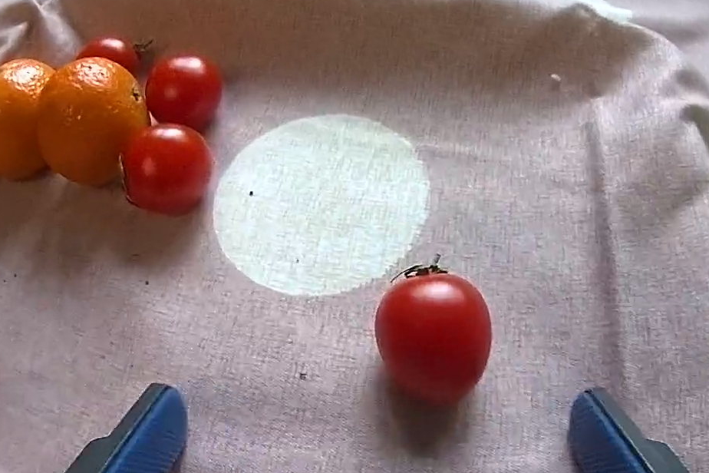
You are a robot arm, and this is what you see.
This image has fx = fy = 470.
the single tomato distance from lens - 4 inches
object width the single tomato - 1 inch
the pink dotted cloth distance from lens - 6 inches
